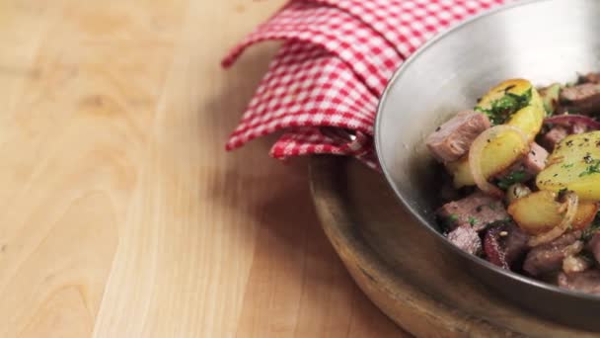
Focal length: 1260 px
Which is farther out, the spot at (249, 163) or the spot at (415, 235)? Reply in plain English.
=> Between the spot at (249, 163) and the spot at (415, 235), the more distant from the lens is the spot at (249, 163).
What's the depth of the piece of meat at pixel (473, 211) in this frame? Reply in plain English.
=> The z-distance from the camera to the piece of meat at pixel (473, 211) is 59.8 cm.
How far does the camera sit from the onion slice at pixel (480, 151)? Reply in plain English.
=> The camera sees the onion slice at pixel (480, 151) at a depth of 60.4 cm.
